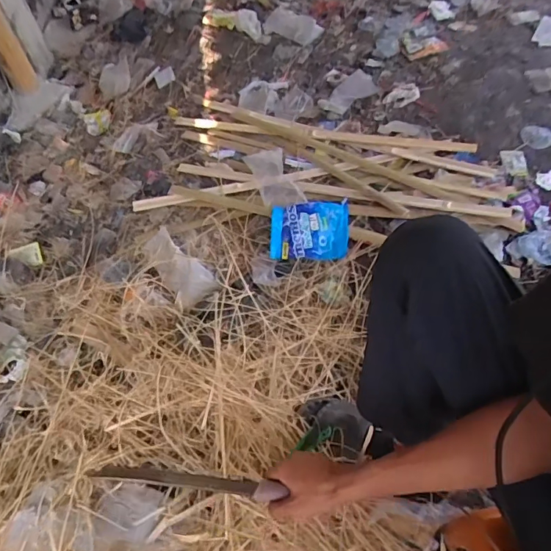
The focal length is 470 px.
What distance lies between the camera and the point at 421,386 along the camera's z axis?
62.1 cm

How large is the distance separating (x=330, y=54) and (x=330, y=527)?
4.702ft

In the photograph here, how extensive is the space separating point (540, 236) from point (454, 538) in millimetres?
686

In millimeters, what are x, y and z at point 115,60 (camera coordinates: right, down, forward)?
(-597, -804, 1760)

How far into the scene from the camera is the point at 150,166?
139.7 centimetres

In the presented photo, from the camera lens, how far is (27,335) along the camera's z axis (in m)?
1.079

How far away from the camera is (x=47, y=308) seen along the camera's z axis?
3.639 ft

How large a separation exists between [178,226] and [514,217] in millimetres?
833

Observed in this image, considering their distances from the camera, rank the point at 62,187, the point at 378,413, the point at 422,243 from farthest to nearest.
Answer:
the point at 62,187 → the point at 378,413 → the point at 422,243

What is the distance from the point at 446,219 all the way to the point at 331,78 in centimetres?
111.5

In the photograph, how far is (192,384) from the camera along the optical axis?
0.842m

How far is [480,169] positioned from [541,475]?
889 mm

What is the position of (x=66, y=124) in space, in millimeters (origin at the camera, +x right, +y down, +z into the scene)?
(-695, -502, 1566)

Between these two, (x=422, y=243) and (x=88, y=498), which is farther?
(x=88, y=498)

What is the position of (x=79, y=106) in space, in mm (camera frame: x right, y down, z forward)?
(-681, -590, 1639)

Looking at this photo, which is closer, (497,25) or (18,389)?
(18,389)

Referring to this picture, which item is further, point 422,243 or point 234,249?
point 234,249

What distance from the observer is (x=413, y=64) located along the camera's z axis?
1453 millimetres

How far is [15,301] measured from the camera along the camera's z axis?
1.134 m

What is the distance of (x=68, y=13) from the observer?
6.240 ft

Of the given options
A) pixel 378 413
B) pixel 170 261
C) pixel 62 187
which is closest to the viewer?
pixel 378 413

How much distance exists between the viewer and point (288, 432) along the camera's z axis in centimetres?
81.9

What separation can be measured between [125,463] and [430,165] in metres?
1.002
